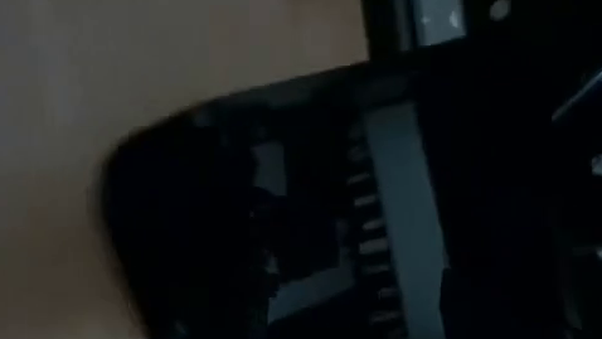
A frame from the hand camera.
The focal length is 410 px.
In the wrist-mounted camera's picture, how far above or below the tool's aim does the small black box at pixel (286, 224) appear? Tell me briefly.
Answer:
Move 0.7 centimetres up.
